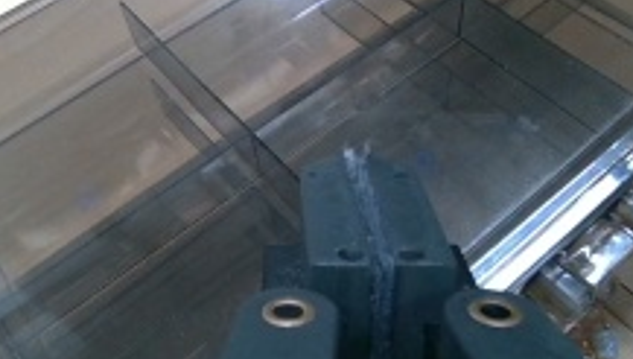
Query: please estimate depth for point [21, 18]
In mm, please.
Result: 161
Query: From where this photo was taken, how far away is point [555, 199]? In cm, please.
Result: 12.0
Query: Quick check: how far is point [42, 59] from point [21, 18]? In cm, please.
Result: 1.3
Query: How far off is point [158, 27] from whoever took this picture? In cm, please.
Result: 18.7
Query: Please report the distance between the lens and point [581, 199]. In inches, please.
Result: 4.7
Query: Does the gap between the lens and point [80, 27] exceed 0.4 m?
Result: No.
